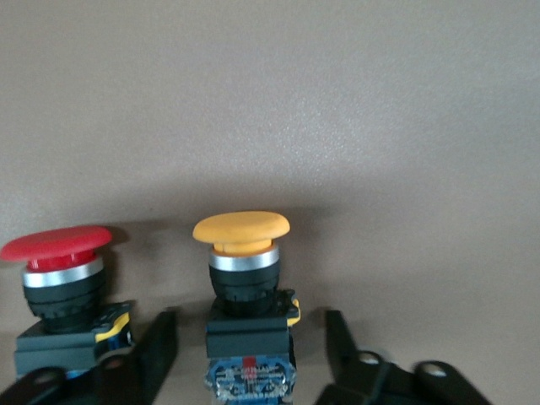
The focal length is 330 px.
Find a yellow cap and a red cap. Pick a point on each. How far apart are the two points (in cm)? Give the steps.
Yellow cap: at (246, 232), depth: about 13.0 cm
Red cap: at (66, 248), depth: about 12.8 cm
Difference in the image plane: about 7.2 cm
Depth difference = 13.0 - 12.8 = 0.2 cm
Distance = sqrt(difference in the image plane^2 + depth difference^2) = sqrt(7.2^2 + 0.2^2) = 7.2 cm
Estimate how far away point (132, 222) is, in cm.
15.4
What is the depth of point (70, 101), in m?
0.149
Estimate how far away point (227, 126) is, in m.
0.151
